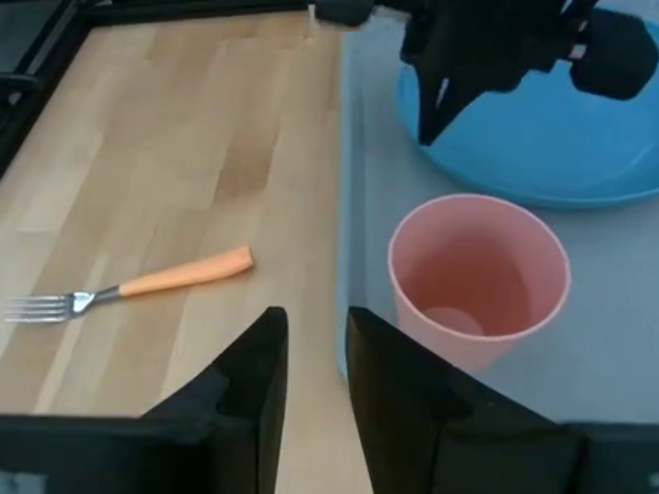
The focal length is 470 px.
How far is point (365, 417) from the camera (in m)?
0.089
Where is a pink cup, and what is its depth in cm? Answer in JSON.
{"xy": [480, 273], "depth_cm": 27.6}
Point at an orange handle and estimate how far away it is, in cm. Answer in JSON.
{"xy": [231, 263], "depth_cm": 37.4}
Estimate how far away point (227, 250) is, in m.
0.399
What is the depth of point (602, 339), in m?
0.302
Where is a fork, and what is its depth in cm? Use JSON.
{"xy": [46, 308], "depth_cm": 39.1}
